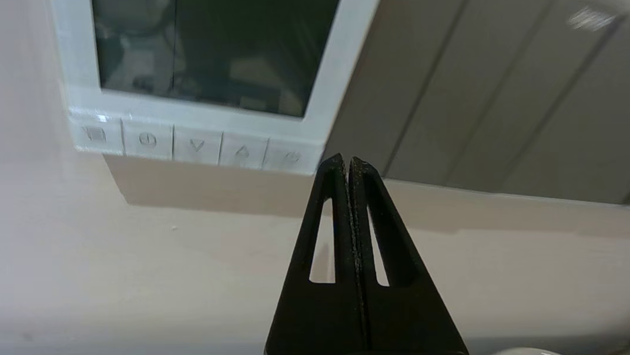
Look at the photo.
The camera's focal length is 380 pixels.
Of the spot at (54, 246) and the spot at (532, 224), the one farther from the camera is the spot at (532, 224).
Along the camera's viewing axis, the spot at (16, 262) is 18.9 centimetres out.
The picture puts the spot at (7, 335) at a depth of 23.1 centimetres.
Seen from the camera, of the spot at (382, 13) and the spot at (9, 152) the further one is the spot at (9, 152).
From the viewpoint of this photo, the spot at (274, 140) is 13.9 centimetres away.
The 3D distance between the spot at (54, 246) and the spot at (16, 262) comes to 2.5 centimetres.
